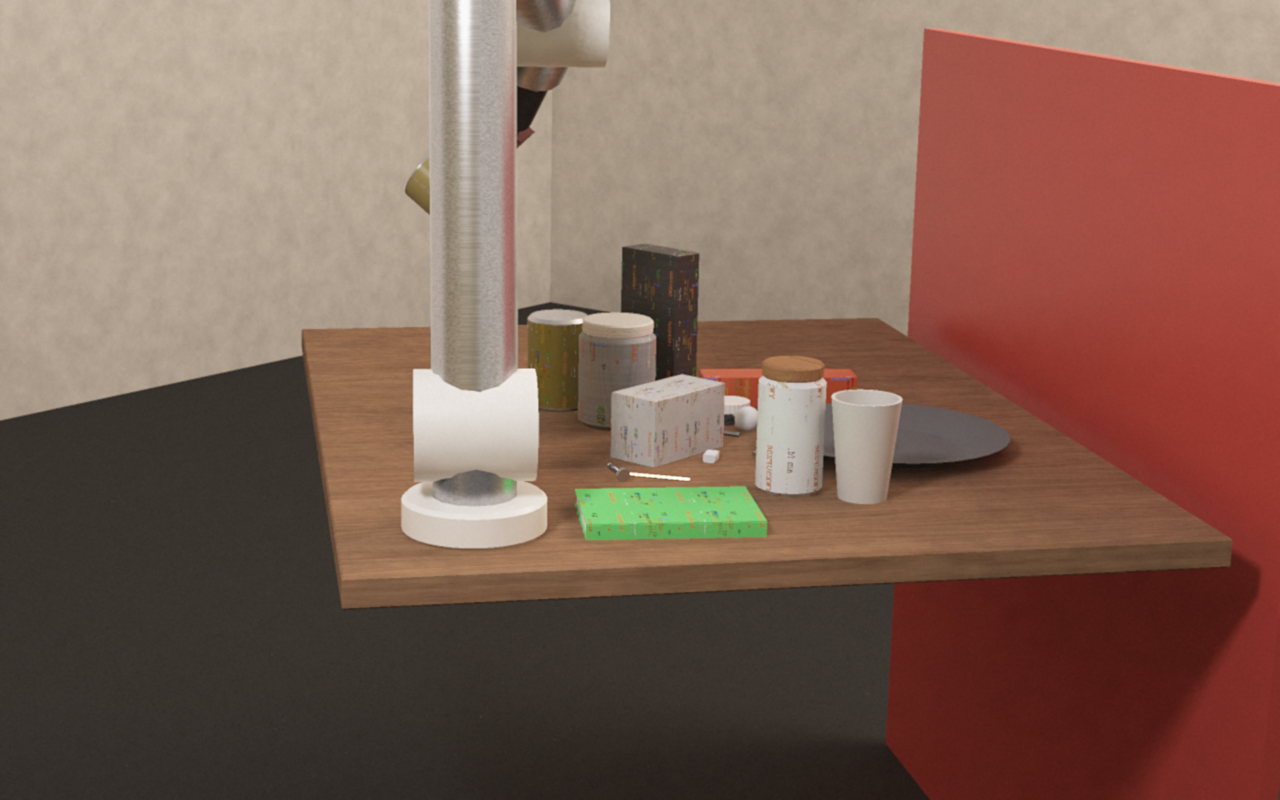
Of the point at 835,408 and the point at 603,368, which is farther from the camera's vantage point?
the point at 603,368

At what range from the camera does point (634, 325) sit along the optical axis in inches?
86.61

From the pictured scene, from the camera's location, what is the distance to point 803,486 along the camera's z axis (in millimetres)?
1972

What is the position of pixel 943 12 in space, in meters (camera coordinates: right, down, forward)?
(0.861, -1.099, 5.551)

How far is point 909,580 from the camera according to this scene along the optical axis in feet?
5.966

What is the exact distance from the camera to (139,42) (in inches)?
200.67

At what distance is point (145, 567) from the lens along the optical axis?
384.8 centimetres

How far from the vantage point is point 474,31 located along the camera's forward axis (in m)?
1.765

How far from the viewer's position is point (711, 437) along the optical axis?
7.041ft

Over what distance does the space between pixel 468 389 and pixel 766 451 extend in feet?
1.130

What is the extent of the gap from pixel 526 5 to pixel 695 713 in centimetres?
155.0

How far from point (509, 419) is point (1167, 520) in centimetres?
66.3

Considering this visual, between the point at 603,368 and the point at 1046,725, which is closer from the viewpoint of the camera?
the point at 603,368

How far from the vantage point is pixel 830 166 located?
19.246ft

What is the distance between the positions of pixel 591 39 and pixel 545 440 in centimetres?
45.3

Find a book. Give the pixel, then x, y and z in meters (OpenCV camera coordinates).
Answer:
(669,513), at (0.028, 0.108, 1.865)

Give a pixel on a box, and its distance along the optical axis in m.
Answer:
(664, 301), 2.311 m

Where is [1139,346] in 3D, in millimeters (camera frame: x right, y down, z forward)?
(554, -59, 2173)

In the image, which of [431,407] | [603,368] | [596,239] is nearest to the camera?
[431,407]
